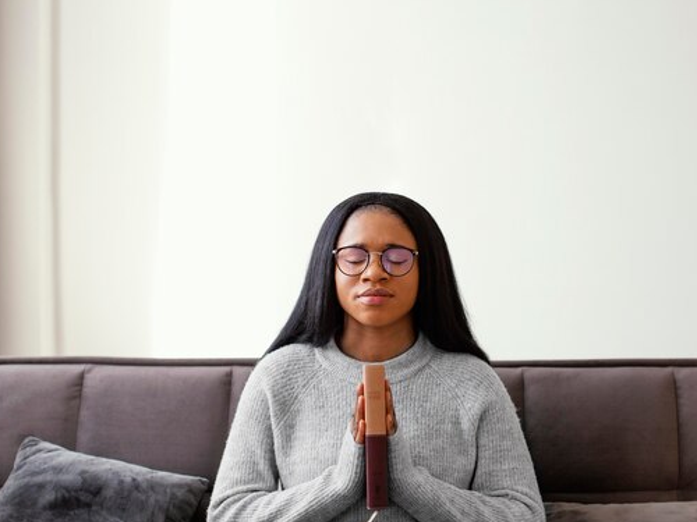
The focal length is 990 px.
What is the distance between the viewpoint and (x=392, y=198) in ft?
5.64

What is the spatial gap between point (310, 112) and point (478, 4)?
1.77ft

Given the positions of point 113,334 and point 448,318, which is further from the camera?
point 113,334

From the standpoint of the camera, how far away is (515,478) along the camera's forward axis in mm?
1576

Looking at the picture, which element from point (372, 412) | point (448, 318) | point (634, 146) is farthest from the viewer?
point (634, 146)

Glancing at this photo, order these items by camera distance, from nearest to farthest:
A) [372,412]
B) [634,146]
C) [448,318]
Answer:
[372,412], [448,318], [634,146]

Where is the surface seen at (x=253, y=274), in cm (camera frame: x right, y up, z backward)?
(-26, -4, -274)

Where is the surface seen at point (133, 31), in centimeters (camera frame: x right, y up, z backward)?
(-61, 65, -283)

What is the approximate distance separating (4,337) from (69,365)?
0.96 meters

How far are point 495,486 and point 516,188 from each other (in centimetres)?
120

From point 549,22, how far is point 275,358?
1389mm

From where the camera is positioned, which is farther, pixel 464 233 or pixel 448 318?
pixel 464 233

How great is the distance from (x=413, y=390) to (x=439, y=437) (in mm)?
96

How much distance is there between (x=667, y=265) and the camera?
2.56 metres

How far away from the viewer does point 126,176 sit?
283cm

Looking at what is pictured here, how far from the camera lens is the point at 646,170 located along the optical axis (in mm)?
2573

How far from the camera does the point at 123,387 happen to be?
197 centimetres

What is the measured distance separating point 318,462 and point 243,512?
143 millimetres

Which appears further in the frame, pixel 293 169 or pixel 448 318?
pixel 293 169

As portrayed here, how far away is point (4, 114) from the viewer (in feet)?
9.50

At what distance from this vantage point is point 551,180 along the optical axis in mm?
2611

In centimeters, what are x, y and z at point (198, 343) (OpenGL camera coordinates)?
(-41, -23, -276)

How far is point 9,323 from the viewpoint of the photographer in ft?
9.49
